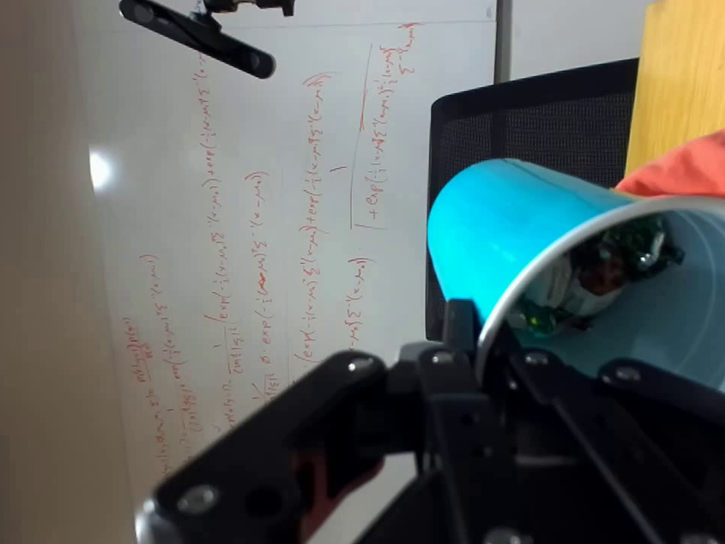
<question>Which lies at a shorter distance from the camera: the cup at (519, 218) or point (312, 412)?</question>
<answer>point (312, 412)</answer>
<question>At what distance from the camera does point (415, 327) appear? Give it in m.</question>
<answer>about 1.71 m</answer>
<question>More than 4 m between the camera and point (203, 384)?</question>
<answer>no</answer>
